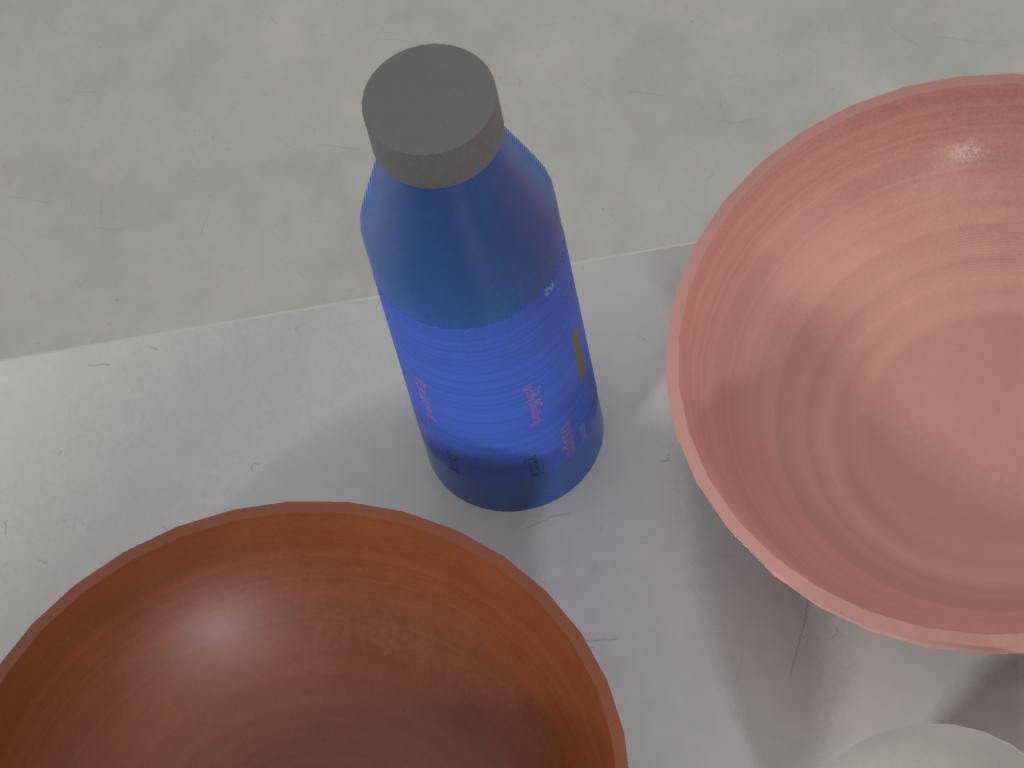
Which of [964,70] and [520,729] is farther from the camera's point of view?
[964,70]

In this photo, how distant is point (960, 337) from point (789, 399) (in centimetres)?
4.8

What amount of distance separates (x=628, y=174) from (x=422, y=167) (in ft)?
3.497

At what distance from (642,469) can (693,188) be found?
0.943m

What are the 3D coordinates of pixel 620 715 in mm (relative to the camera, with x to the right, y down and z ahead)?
(26, 80, 856)

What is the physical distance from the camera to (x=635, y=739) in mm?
852

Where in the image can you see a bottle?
(476, 285)

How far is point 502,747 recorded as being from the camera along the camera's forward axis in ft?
2.762

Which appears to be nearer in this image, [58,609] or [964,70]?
[58,609]

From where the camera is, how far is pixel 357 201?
1847 millimetres

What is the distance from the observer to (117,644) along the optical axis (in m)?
0.850

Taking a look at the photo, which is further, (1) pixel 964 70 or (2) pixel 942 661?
(1) pixel 964 70

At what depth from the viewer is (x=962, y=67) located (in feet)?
6.041

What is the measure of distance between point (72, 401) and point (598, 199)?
924mm

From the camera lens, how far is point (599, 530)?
883mm

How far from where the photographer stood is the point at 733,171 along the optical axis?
1.826m

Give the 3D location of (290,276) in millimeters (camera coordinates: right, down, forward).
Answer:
(-115, -56, 1828)

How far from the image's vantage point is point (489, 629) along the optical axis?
2.757ft
